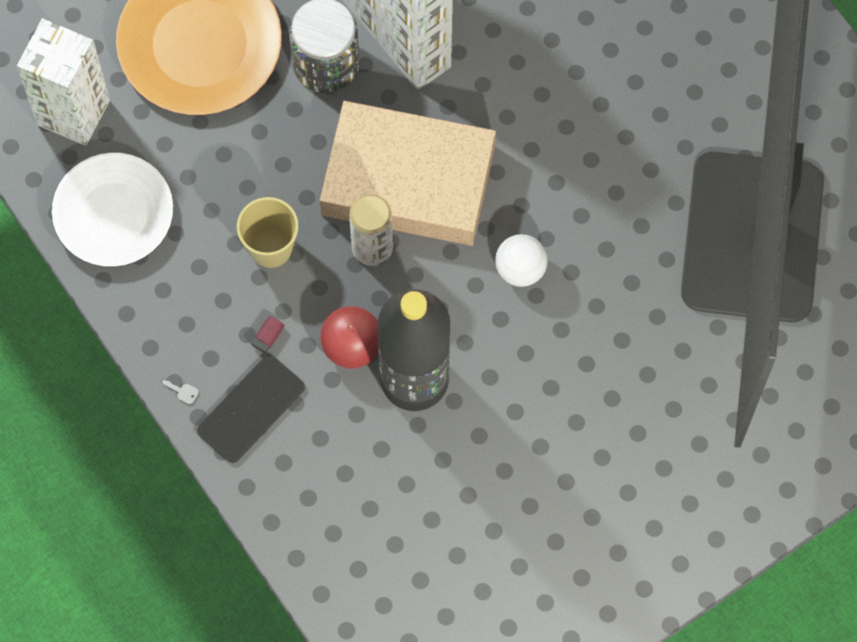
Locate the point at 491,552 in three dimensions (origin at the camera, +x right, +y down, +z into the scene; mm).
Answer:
(80, 292, 3642)

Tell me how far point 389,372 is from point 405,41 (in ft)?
1.476

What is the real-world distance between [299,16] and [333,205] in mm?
248

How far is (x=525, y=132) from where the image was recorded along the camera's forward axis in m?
3.814

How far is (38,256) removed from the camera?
14.557 ft

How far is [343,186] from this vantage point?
12.238ft

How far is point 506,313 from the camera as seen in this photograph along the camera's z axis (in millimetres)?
3738

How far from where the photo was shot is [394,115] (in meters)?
3.760

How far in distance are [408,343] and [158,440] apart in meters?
0.980

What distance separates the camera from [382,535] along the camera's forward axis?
11.972 ft

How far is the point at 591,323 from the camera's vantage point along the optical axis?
373.4 cm

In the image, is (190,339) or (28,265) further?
(28,265)

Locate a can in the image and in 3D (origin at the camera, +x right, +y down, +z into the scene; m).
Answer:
(371,230), at (-0.072, -0.114, 3.631)

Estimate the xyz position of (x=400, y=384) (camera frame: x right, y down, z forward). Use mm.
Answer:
(-35, 80, 3597)

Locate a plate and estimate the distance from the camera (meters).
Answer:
(112,209), 3.777 meters

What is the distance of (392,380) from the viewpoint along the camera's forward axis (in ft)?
11.805

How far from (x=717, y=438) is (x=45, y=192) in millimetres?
931

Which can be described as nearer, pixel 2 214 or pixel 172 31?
pixel 172 31
